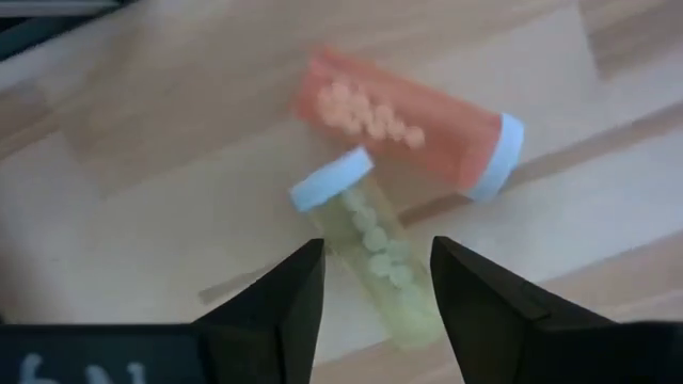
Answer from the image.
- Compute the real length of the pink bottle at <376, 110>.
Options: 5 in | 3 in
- 3 in
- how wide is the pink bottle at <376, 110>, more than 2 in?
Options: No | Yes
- No
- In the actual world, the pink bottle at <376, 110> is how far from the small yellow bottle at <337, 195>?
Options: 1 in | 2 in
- 1 in
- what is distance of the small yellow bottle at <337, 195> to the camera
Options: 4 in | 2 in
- 4 in
